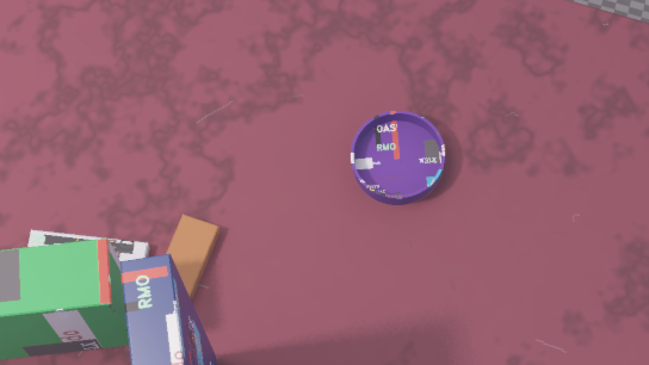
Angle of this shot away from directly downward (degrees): 22 degrees
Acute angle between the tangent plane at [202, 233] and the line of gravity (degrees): 90 degrees
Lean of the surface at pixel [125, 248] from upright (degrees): 90 degrees
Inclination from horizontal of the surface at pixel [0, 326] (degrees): 90 degrees
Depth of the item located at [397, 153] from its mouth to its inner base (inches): 0.4 inches
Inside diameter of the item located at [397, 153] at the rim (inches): 2.1 inches
